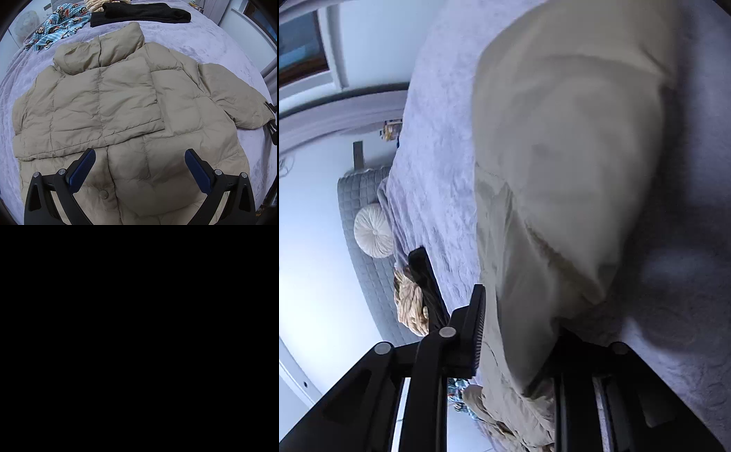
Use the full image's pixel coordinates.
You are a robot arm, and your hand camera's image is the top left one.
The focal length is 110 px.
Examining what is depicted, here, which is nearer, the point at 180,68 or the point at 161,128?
the point at 161,128

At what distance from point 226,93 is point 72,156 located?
1.016ft

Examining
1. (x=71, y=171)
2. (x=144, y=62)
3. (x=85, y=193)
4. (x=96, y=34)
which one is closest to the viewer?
(x=71, y=171)

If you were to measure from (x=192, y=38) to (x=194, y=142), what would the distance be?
366mm

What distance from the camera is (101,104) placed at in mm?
158

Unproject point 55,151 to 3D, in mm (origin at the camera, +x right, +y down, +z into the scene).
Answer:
(-139, 55, 133)

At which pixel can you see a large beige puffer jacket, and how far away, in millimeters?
(121, 97), 163 millimeters

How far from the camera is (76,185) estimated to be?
6.1 centimetres

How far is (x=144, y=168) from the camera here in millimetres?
138

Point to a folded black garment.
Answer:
(138,13)

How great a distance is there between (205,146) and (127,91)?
0.15m

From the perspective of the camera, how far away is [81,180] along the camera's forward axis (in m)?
0.07

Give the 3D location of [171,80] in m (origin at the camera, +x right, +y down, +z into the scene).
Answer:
(0.058, -0.068, 0.177)

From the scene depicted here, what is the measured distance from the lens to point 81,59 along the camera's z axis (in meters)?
0.17

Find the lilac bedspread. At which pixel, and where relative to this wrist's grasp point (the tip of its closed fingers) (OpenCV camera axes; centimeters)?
(199, 40), offset (22.1, -32.4, 13.9)

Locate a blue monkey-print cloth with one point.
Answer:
[60, 22]

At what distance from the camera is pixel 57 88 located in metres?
0.16

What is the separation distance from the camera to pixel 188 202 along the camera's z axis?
0.11 metres

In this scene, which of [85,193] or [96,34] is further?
[96,34]

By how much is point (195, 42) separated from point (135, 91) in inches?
12.05

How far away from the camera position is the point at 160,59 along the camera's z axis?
0.611ft
